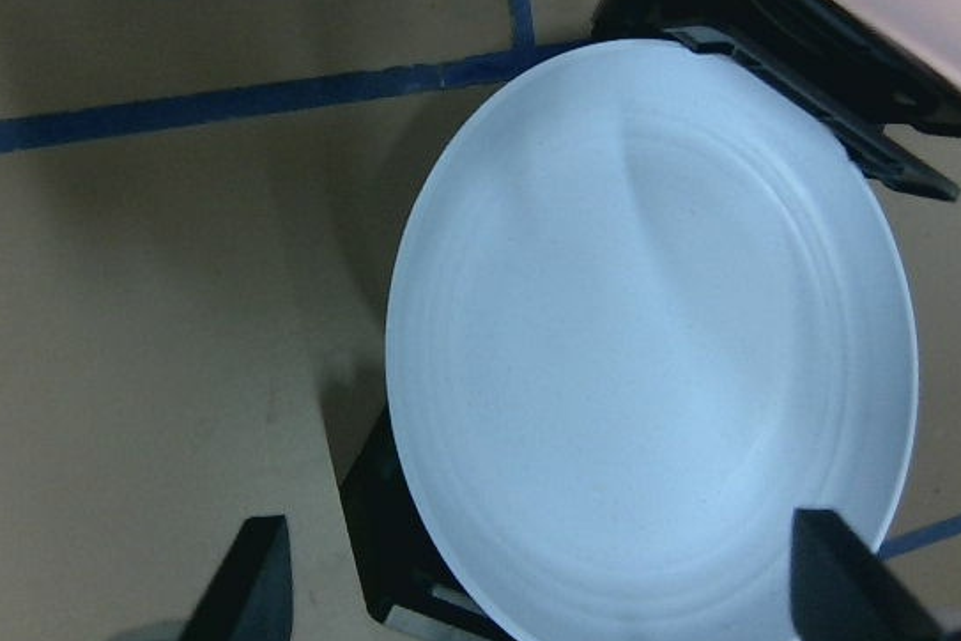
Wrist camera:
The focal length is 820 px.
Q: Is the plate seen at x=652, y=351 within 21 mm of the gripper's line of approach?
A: nope
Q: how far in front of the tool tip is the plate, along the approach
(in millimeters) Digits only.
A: 130
